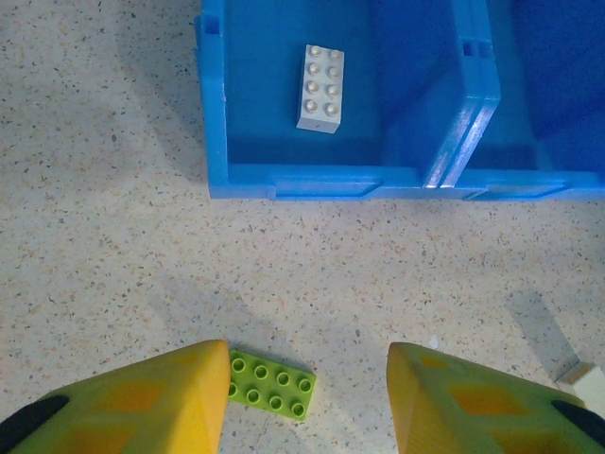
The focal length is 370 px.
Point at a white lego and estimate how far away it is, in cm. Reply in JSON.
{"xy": [320, 74], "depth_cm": 28.8}
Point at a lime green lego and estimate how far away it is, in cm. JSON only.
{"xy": [272, 383], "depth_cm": 25.0}
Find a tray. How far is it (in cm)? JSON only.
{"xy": [312, 180], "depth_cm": 23.7}
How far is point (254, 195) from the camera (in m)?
0.246
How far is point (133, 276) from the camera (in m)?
0.256
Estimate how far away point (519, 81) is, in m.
0.348
